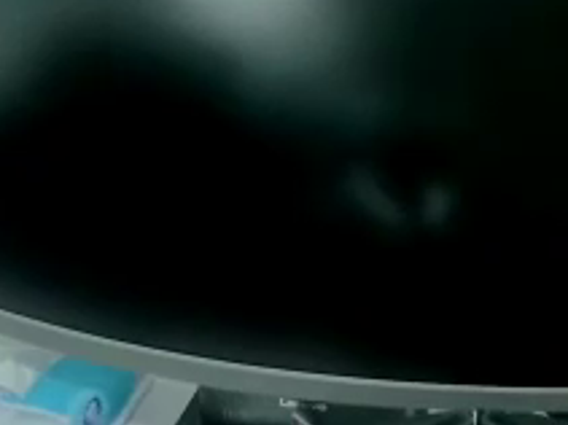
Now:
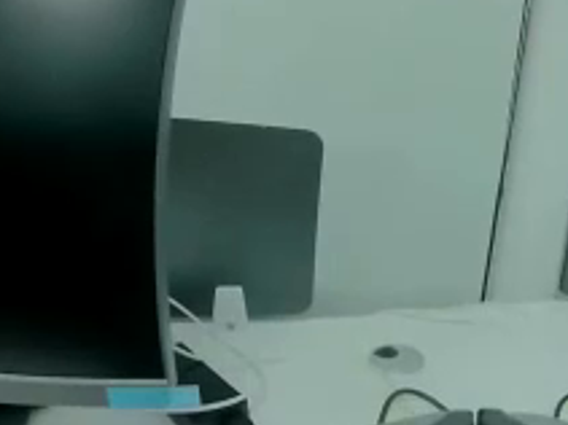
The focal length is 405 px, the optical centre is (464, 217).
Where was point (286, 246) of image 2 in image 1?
out of view
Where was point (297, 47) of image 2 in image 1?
hidden
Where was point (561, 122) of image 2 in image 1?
out of view
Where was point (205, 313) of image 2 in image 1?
hidden
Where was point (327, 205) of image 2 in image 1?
out of view
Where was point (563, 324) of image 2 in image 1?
out of view
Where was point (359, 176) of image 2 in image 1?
out of view
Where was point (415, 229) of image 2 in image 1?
out of view
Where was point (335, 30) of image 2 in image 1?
out of view
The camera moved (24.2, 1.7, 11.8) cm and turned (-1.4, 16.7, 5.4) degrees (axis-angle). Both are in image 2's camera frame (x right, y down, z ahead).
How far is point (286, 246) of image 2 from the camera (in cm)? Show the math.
Same point in image 1: out of view, so can't triangulate
Estimated depth ≈ 46.6 cm
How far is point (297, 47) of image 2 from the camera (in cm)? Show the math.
Same point in image 1: hidden, so can't triangulate
Estimated depth ≈ 65.1 cm
